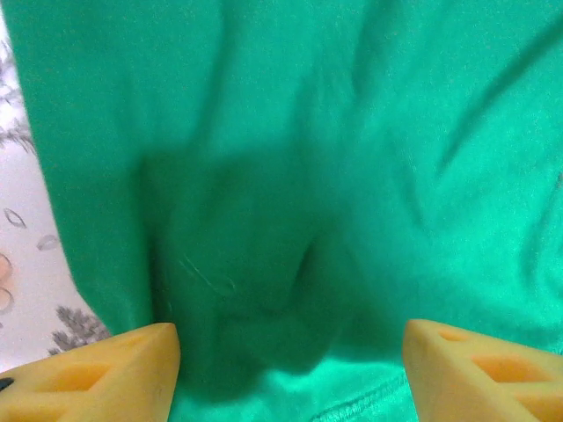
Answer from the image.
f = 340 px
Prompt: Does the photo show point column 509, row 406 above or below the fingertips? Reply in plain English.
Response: In the photo, point column 509, row 406 is below the fingertips.

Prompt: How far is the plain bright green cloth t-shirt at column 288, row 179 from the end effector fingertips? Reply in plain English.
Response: From the fingertips, the distance to the plain bright green cloth t-shirt comes to 52 mm.

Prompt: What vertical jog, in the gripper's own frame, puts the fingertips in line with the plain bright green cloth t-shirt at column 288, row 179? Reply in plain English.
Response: In gripper coordinates, the vertical correction needed to align with the plain bright green cloth t-shirt at column 288, row 179 is 30 mm up.

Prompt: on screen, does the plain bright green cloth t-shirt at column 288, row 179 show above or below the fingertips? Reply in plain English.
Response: The plain bright green cloth t-shirt at column 288, row 179 appears above the fingertips in the photo.

